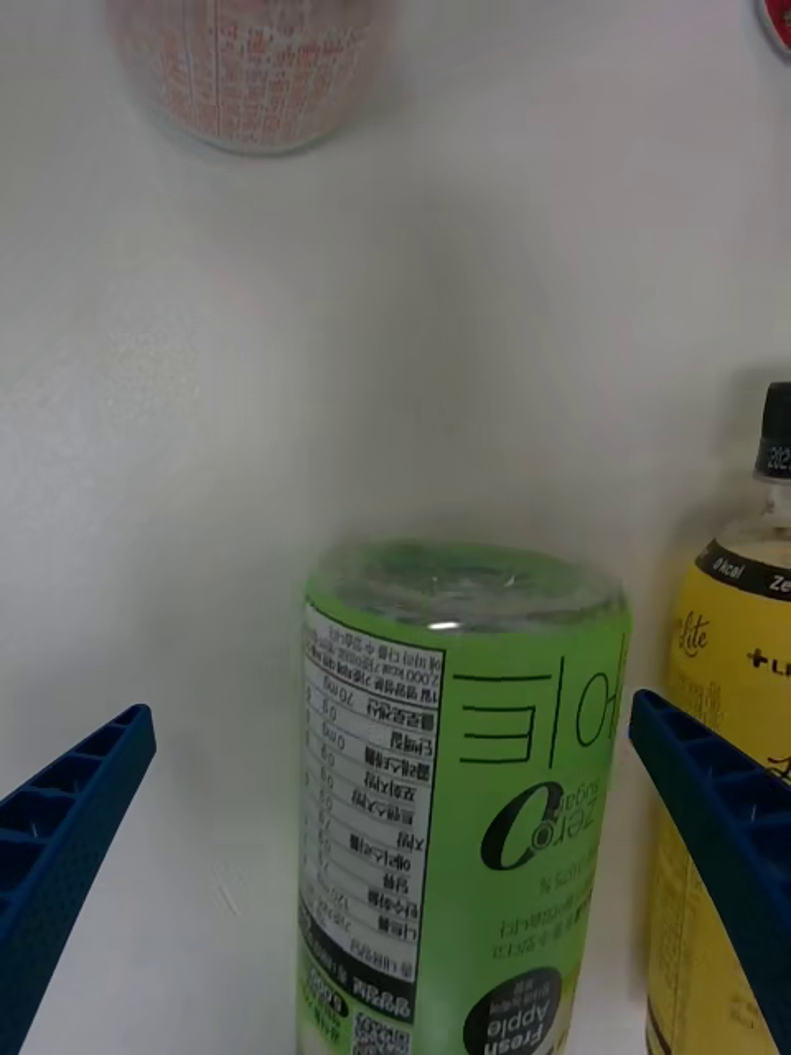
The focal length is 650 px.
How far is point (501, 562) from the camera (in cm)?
16.2
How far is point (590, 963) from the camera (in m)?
0.206
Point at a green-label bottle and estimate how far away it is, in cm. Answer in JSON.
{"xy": [454, 792], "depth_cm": 10.4}
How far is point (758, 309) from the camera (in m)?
0.167
